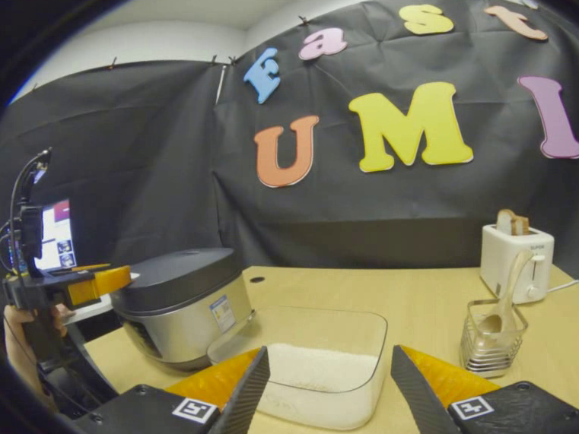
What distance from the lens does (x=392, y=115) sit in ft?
2.284

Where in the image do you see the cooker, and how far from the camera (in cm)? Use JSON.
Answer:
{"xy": [179, 307], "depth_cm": 32.0}

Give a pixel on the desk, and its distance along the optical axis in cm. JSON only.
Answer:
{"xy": [435, 307], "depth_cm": 43.5}

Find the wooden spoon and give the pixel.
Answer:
[505,294]

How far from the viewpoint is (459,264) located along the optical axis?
2.054 feet

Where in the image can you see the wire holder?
[491,344]

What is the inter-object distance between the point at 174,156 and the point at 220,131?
0.257 m

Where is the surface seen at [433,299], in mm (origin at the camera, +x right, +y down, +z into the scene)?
(329, 205, 477)

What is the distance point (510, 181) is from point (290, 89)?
0.889 meters

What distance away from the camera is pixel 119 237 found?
1071 mm

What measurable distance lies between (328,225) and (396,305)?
1.476 feet

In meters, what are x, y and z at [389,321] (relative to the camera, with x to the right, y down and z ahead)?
(0.196, 0.231, 0.426)

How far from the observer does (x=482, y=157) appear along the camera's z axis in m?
0.542

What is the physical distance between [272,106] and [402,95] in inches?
21.49

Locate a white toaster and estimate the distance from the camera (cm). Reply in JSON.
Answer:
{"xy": [497, 255], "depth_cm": 40.1}

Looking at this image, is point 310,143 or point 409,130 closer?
point 409,130

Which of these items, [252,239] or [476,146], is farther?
[252,239]

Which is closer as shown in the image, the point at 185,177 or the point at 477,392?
the point at 477,392

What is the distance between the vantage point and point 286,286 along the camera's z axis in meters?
0.778

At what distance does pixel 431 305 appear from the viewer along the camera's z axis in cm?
45.0

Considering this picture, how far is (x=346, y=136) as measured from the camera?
0.809 meters

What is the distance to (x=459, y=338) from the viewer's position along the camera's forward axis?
30.2cm

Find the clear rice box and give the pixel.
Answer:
[319, 375]
